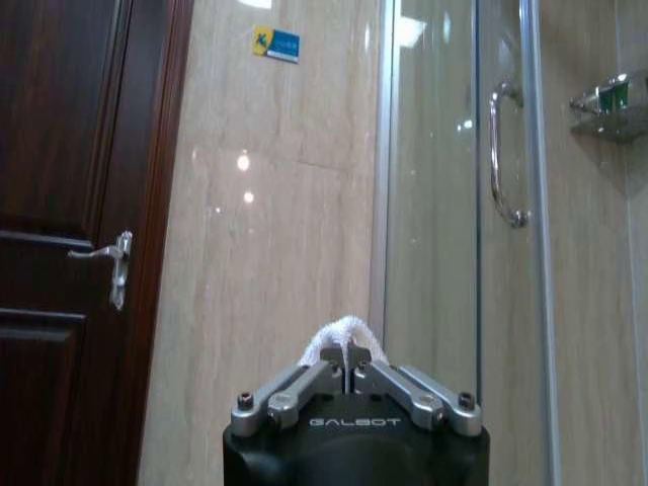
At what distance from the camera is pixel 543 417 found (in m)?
0.408

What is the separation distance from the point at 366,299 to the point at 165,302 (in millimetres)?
479

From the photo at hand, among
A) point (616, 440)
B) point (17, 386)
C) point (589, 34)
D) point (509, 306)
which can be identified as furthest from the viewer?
point (589, 34)

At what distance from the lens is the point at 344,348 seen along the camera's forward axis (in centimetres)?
20.0

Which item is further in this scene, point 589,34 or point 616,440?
point 589,34

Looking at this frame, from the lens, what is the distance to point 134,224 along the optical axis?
0.845 metres

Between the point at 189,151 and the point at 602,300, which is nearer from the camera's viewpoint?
the point at 189,151

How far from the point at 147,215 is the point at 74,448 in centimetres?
44.4

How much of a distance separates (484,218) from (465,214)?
0.051 metres

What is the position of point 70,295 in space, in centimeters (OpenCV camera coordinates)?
(-63.5, 8.4, 79.5)

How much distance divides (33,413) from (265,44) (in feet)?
2.864

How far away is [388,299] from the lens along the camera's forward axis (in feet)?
2.712

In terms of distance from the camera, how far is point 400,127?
0.893 metres

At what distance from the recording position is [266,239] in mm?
817

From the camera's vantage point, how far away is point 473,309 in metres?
0.504

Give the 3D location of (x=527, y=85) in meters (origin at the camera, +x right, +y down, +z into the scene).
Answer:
(0.273, -0.170, 0.457)

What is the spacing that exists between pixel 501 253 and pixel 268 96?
2.103ft

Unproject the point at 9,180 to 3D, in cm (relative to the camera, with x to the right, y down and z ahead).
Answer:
(-78.6, -12.6, 80.0)

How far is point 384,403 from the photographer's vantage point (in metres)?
0.149

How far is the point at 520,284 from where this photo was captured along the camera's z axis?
453 millimetres

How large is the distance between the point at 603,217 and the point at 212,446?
125.5cm

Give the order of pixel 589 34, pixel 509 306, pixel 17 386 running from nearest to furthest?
1. pixel 509 306
2. pixel 17 386
3. pixel 589 34

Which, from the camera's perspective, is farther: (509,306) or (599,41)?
(599,41)
